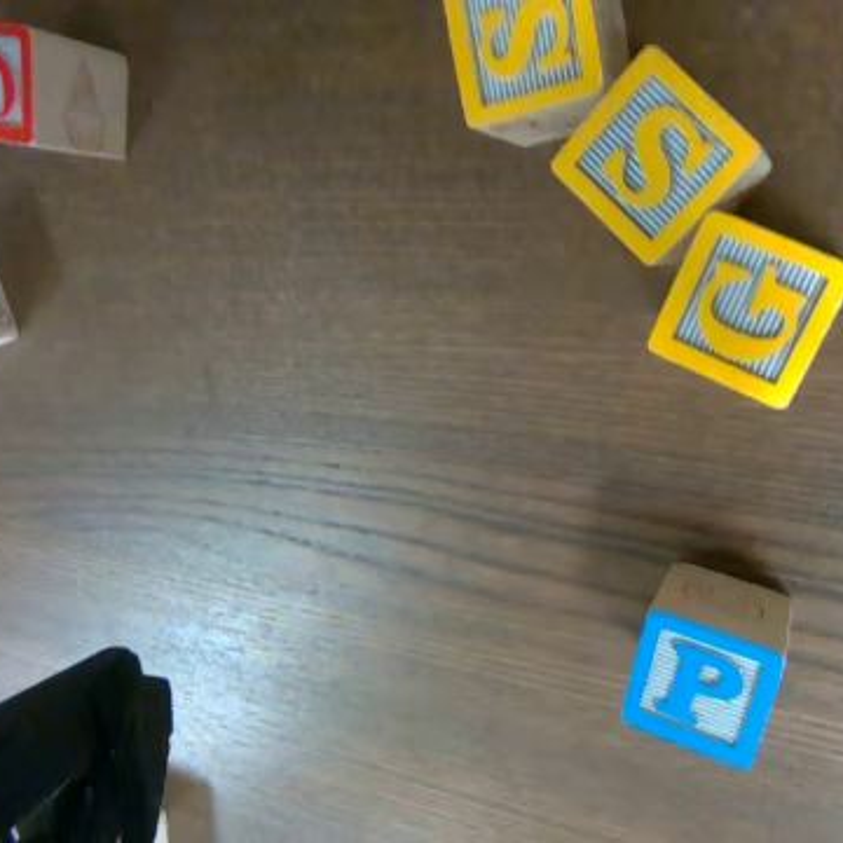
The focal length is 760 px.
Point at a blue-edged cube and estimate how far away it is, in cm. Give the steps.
Location: (710, 654)
Edges: (684, 748), (737, 578)
Size in pixels = sqrt((737 - 684)^2 + (748 - 578)^2) = 178 px
Actual size: about 4.1 cm
Depth = focal length * actual size / size in pixels = 760 * 4.1 / 178 = 17.5 cm
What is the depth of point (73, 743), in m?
0.079
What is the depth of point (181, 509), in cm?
25.3
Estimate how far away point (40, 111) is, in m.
0.203
